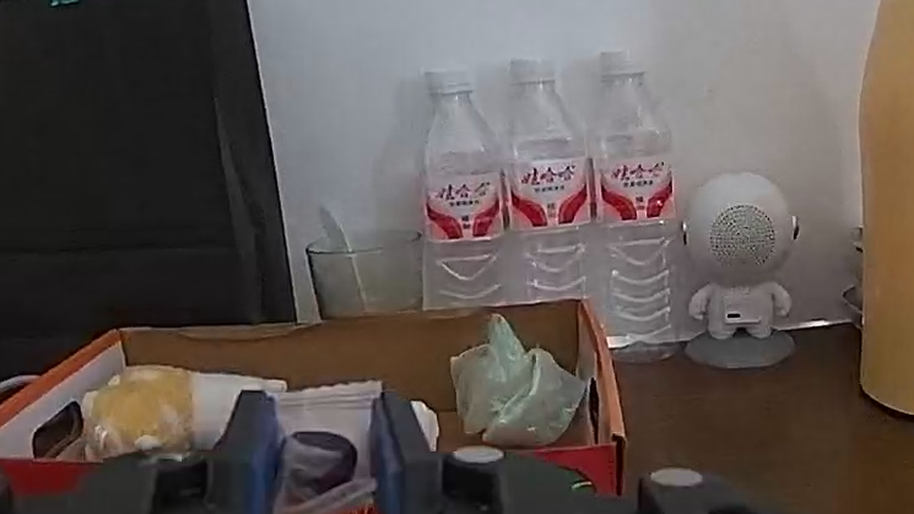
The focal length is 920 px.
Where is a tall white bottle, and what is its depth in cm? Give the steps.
Location: (547, 146)
Endpoints: (509, 179), (590, 179)
Apparent size = 590 - 509 = 81 px
Physical size ≈ 5.7 cm
Depth = focal length * physical size / apparent size = 920 * 5.7 / 81 = 64.7 cm
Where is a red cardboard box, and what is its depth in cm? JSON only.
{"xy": [28, 434], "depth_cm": 49.5}
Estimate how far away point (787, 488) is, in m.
0.407
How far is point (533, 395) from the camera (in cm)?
49.3
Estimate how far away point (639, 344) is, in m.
0.641
